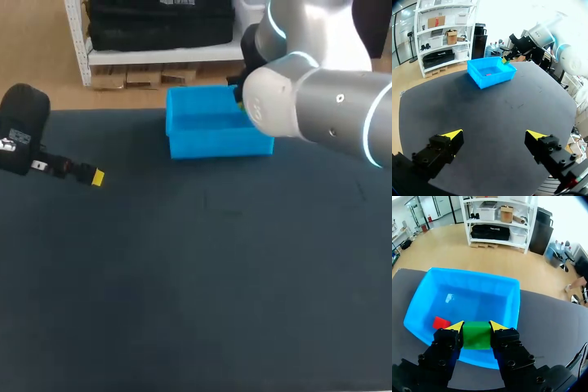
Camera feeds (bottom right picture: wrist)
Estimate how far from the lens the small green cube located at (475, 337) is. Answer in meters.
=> 0.094
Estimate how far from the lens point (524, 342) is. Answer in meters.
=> 0.178
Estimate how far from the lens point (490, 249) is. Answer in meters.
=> 1.430
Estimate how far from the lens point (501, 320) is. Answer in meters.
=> 0.203
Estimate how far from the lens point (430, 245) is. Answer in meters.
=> 1.599
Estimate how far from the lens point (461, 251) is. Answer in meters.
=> 1.408
